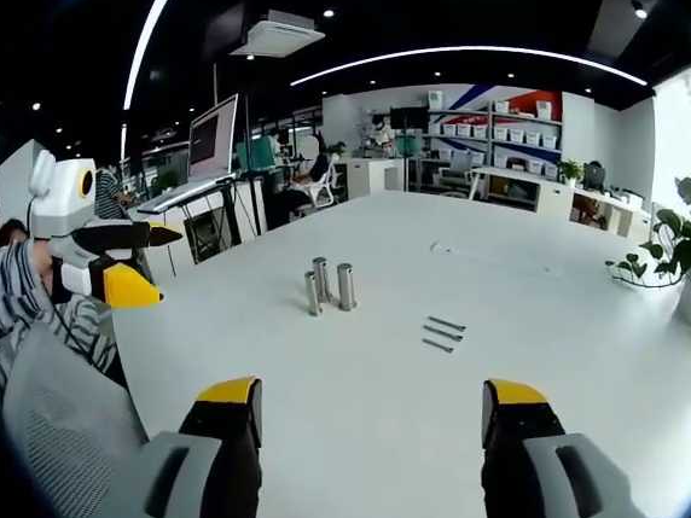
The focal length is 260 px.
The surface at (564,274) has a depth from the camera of 38.0 cm.
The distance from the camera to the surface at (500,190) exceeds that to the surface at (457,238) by 349.4 cm.
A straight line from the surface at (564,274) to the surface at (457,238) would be 27.7 cm long.
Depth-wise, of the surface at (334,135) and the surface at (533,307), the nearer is the surface at (533,307).
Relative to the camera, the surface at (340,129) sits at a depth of 572.4 cm.
